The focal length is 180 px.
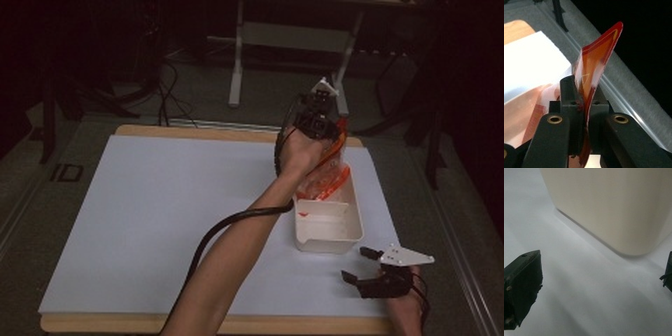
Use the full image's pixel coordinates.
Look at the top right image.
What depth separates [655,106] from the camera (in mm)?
1291

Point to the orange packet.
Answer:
(596, 64)

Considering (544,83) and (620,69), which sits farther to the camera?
(620,69)

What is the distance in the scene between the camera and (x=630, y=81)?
1331 mm

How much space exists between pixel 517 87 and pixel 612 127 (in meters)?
0.298

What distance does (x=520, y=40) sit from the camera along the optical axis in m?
0.384

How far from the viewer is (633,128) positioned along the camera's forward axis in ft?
0.236

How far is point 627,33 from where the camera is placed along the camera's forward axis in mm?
1223

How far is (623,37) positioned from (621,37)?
0.018 metres

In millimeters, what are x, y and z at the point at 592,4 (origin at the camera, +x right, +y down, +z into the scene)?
(32, -570, 1309)

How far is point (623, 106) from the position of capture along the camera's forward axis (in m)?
1.260

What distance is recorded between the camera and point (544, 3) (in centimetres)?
139.5

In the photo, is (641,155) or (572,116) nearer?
(641,155)

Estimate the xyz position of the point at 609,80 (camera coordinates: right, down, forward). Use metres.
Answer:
(0.146, -0.023, 1.300)

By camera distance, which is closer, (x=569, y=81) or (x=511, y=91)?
(x=569, y=81)

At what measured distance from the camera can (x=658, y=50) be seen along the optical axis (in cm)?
113.5

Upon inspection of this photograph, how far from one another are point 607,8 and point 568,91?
125.7cm

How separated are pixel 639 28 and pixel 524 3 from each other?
33.54 inches
